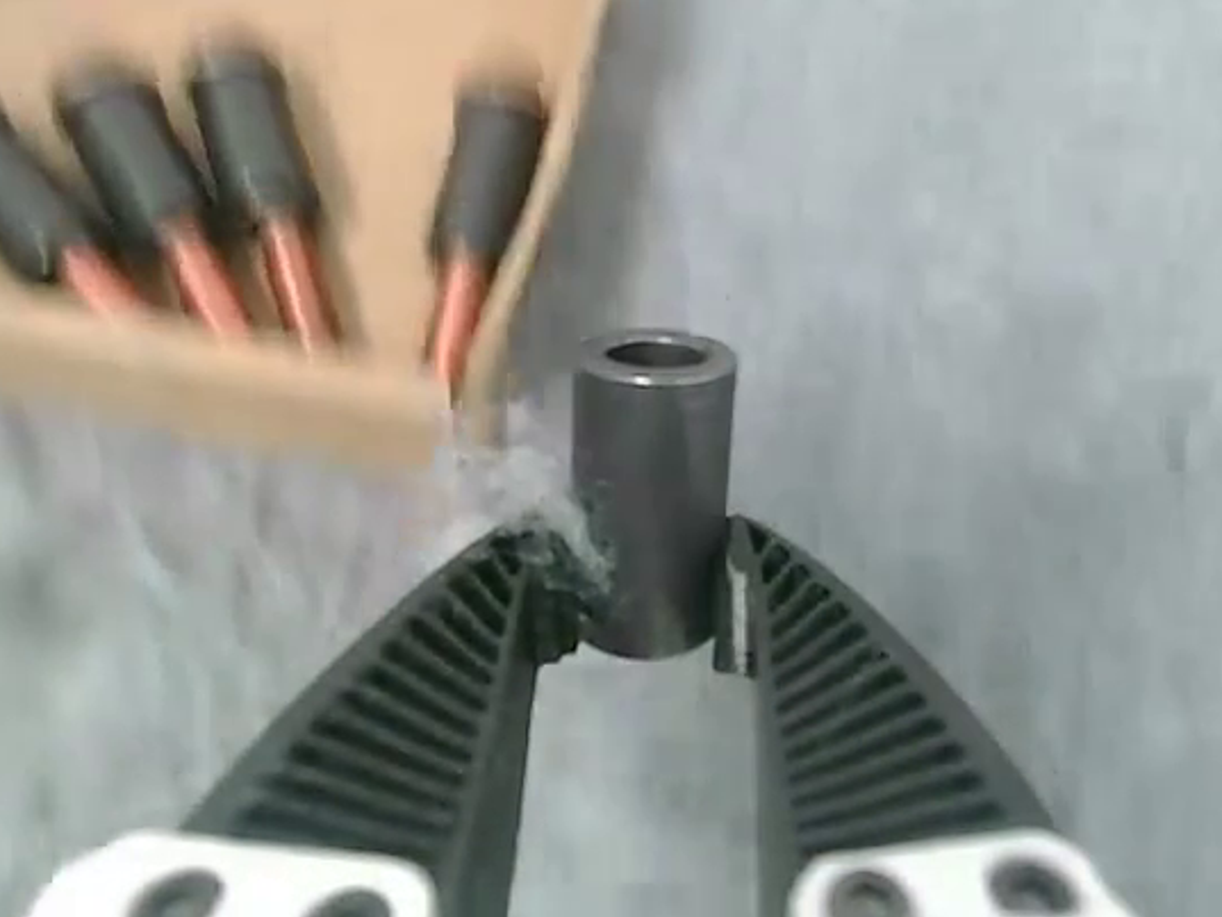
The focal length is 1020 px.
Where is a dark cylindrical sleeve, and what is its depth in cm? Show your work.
Location: (651, 465)
Edges: (573, 489), (727, 498)
Apparent span = √((727 − 573)² + (498 − 489)²) = 154 px
Physical span ≈ 1.8 cm
Depth = focal length × physical span ÷ apparent span = 1020 × 1.8 ÷ 154 = 11.9 cm
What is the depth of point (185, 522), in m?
0.188
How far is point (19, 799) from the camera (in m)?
0.164
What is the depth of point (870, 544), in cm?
20.8
